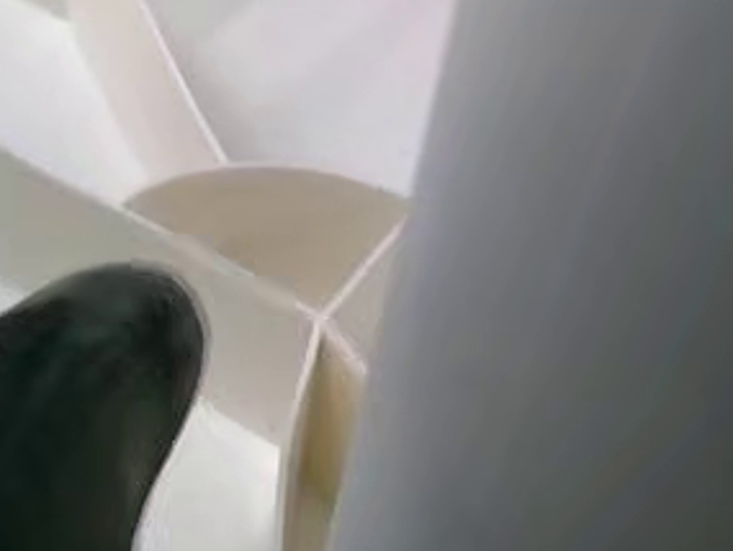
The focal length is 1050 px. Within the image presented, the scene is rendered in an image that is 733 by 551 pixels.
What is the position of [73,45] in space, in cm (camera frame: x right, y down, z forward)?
(-5.4, -4.3, 18.6)

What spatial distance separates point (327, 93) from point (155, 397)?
11.5 centimetres

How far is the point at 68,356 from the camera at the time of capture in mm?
74

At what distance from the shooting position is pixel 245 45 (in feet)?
0.642

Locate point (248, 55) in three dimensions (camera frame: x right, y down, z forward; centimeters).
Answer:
(-2.3, -4.2, 19.3)

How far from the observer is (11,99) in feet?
0.552

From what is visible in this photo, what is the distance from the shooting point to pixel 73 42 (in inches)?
7.35

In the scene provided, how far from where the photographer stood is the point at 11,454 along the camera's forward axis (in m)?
0.064

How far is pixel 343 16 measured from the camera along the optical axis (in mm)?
210

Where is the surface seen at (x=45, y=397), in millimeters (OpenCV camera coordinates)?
(-21, 8, 69)

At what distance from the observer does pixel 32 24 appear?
0.626 ft

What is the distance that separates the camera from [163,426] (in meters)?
0.082

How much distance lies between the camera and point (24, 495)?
0.063m
